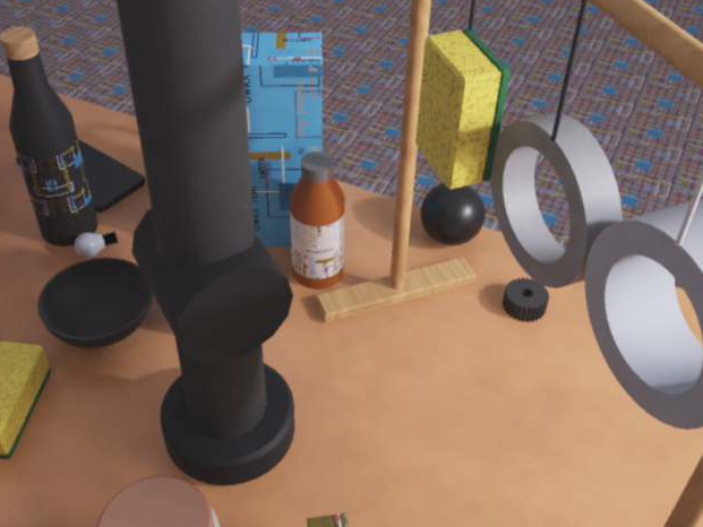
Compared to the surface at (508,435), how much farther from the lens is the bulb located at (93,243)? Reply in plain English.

Looks like 127 mm.

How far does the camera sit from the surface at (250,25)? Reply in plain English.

Its depth is about 2830 mm.

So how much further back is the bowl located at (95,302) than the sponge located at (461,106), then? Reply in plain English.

Roughly 283 mm.

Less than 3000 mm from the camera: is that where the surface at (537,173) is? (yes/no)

Yes.

